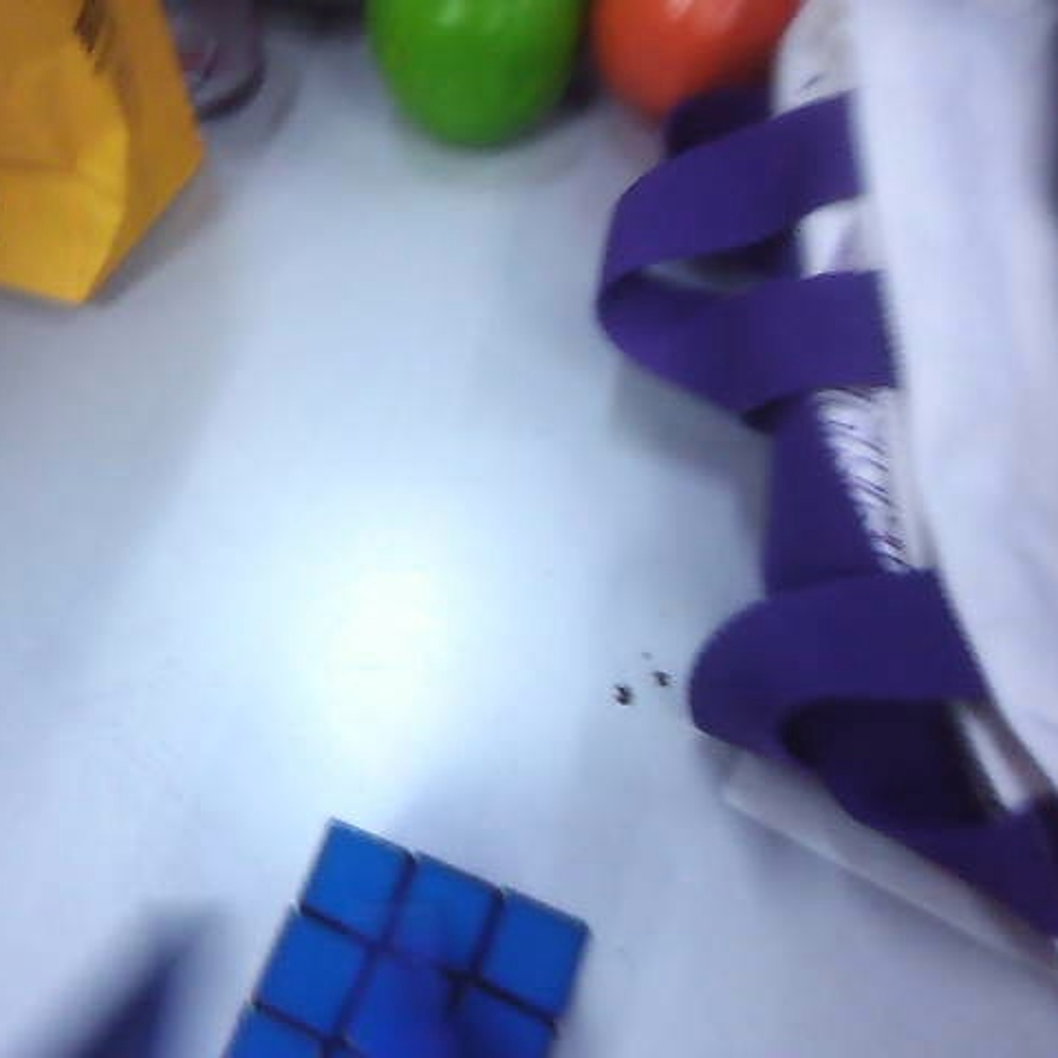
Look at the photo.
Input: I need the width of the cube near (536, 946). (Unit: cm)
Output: ~1.7 centimetres.
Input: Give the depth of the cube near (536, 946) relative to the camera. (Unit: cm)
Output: ~19.7 centimetres.
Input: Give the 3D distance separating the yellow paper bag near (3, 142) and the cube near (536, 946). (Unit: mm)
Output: ~286 millimetres.
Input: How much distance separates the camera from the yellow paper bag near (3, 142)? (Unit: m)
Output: ~0.323 metres.
